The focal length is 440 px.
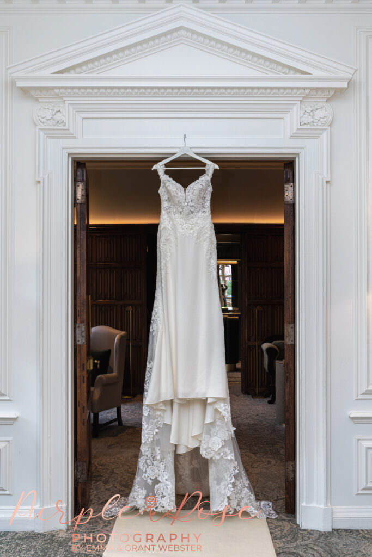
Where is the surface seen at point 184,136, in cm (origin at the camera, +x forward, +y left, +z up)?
(277, 1, 89)

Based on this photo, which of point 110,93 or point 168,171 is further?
point 168,171

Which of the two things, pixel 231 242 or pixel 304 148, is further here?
pixel 231 242

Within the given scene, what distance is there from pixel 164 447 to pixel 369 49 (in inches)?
113

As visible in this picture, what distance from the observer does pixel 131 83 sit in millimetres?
2719

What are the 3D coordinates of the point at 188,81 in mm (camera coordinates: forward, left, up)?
(2736, -13, 1223)

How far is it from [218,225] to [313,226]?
3.21 meters

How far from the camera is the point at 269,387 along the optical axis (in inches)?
241

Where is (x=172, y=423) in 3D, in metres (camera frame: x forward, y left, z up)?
(2.79, 0.09, -0.92)

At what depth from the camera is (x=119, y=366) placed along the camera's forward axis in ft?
15.4

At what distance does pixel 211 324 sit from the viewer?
111 inches

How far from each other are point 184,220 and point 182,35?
115 cm

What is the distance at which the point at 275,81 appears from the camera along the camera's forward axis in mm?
2734

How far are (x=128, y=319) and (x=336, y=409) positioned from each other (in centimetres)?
376

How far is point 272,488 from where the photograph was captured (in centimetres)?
331

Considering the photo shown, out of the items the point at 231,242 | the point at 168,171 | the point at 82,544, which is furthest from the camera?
the point at 231,242

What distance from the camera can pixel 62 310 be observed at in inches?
108

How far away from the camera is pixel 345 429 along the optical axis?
2791 millimetres

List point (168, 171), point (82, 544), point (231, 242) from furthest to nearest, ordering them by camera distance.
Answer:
point (231, 242), point (168, 171), point (82, 544)

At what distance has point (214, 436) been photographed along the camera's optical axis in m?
2.76

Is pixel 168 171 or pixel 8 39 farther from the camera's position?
pixel 168 171

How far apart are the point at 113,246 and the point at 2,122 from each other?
334 centimetres

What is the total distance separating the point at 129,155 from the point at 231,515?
2375mm
